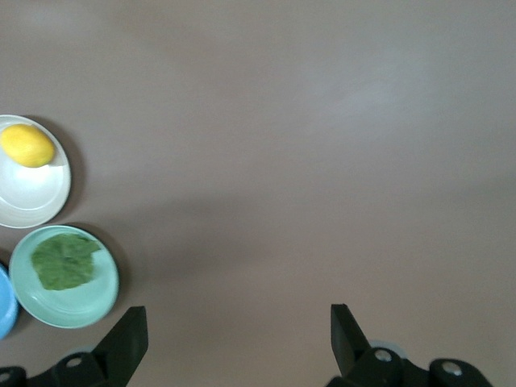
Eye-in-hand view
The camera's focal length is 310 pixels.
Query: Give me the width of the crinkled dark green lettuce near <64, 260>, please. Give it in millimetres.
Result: Around 120 millimetres across.
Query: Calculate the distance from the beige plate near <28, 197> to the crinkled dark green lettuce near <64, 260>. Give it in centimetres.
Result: They're about 12.8 centimetres apart.
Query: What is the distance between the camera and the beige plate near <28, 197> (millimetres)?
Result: The beige plate near <28, 197> sits about 554 millimetres away.
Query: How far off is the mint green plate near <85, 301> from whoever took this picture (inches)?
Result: Its depth is about 22.7 inches.
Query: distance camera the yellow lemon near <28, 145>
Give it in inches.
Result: Close to 19.5 inches.
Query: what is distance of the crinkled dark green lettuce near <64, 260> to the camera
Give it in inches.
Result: Close to 22.0 inches.
